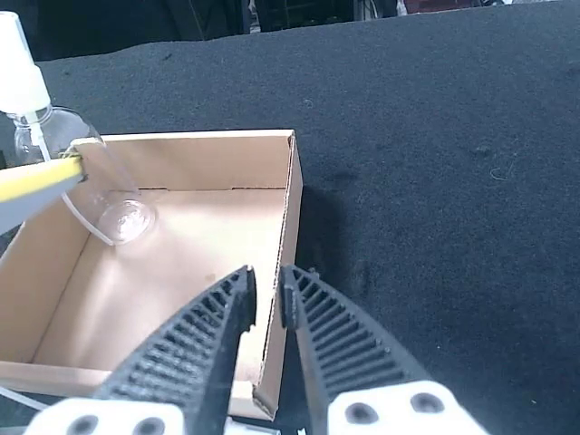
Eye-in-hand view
closer one (pixel (349, 72), pixel (526, 289)) = pixel (526, 289)
nearer the camera, pixel (132, 24) or pixel (399, 169) = pixel (399, 169)
pixel (399, 169) / pixel (132, 24) distance = 60.2 centimeters
depth reading for pixel (238, 246) = 25.6 centimeters
pixel (539, 127) depth estimate = 27.0 centimeters
pixel (184, 182) camera range = 28.2 centimeters
